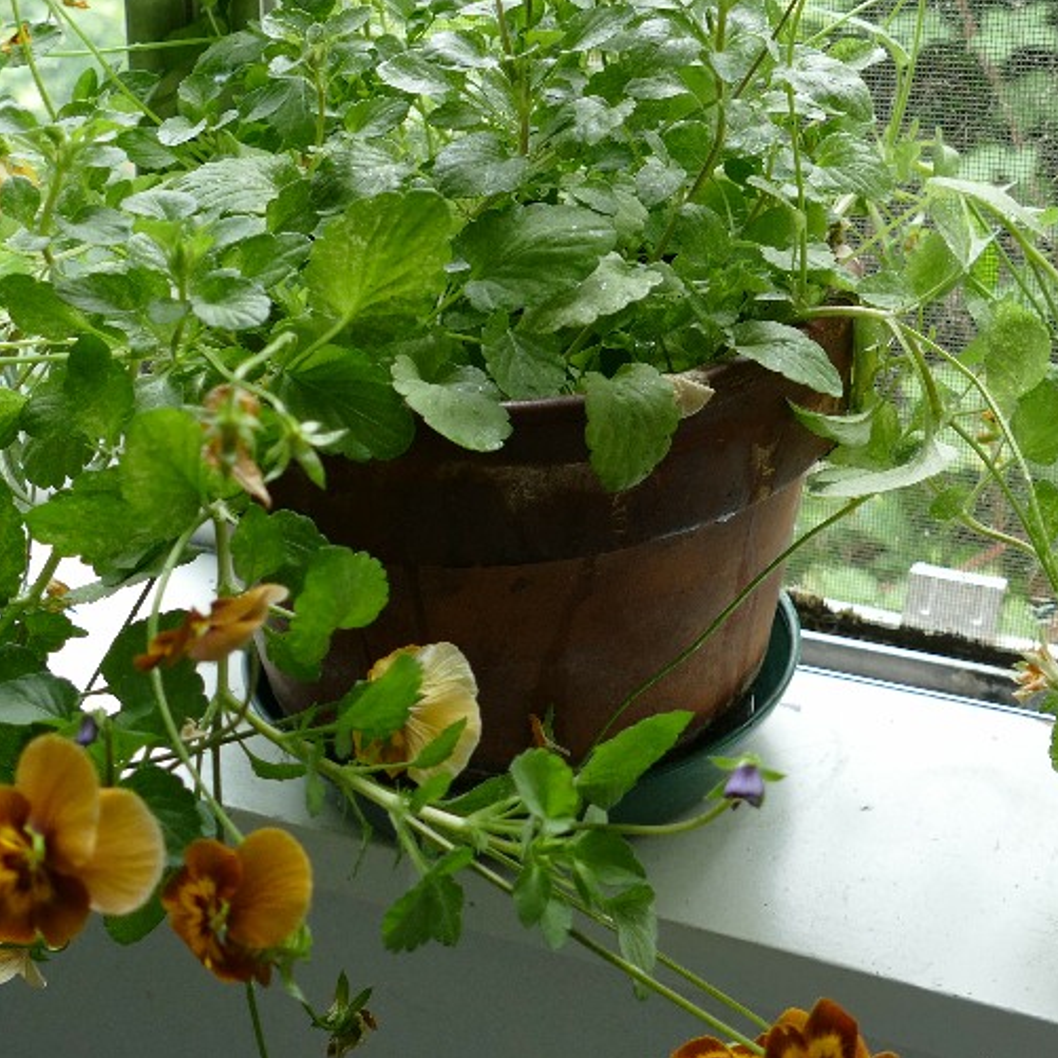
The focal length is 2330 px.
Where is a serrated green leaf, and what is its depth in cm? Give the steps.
Pixel: (381, 254)
Edge pixels: (313, 298), (452, 210)
Size in pixels = √((452 - 313)² + (298 - 210)²) = 165 px
Physical size ≈ 4.4 cm
Distance from the camera = focal length × physical size / size in pixels = 2330 × 4.4 / 165 = 62.1 cm
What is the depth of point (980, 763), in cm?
91.3
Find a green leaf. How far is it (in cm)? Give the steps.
Pixel: (533, 254)
Edge pixels: (469, 271), (613, 229)
Size in pixels = √((613 - 469)² + (271 - 229)²) = 150 px
Physical size ≈ 4.3 cm
Distance from the camera = focal length × physical size / size in pixels = 2330 × 4.3 / 150 = 66.8 cm
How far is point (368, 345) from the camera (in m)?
0.655
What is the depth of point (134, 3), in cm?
100.4
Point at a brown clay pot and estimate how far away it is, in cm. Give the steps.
Pixel: (577, 560)
Edge pixels: (267, 672), (797, 501)
Size in pixels = √((797 - 267)² + (672 - 501)²) = 557 px
Physical size ≈ 17.5 cm
Distance from the camera = focal length × physical size / size in pixels = 2330 × 17.5 / 557 = 73.2 cm
